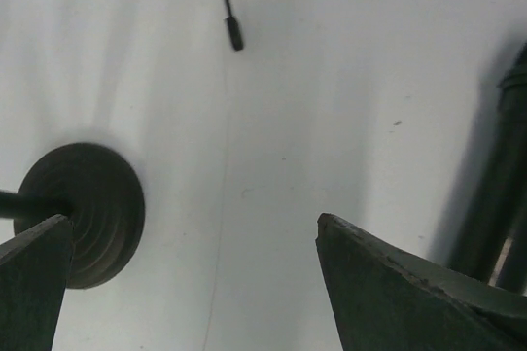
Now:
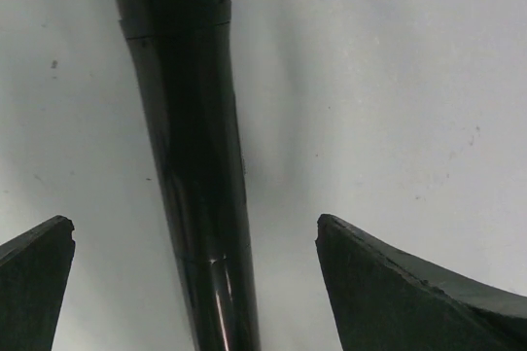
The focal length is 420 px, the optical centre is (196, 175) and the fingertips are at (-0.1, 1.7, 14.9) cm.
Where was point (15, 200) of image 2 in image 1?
[293, 197]
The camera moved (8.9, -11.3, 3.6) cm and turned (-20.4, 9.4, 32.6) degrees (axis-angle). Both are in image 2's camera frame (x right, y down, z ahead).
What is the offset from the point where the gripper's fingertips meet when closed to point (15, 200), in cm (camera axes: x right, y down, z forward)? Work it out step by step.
Match in image 1: (293, 197)
Lens distortion: small
With the camera's turn undone = (293, 197) rotated by (20.4, -9.4, -32.6) degrees = (183, 13)
Parallax in y = 13 - 200 = -187 px
Pixels from centre = 13 - 175 = -162 px
Depth = (focal length * move down - pixels from centre * move ahead) / parallax = (420 * (-11.3) - (-162) * 3.6) / (-187) = (-4746 - (-583.2)) / (-187) = -4162.8 / (-187) = 22.3 cm
Right of the camera = (x - centre x) * depth / focal length = (15 - 196) * 22.3 / 420 = -9.6 cm
Down from the camera = (y - centre y) * depth / focal length = (200 - 175) * 22.3 / 420 = 1.3 cm
From the fingertips = (right, down, depth) - fingertips = (-9.6, 1.3, 22.3) - (-0.1, 1.7, 14.9) = (-9.5, -0.4, 7.4) cm
Is that point where the fingertips would close? no
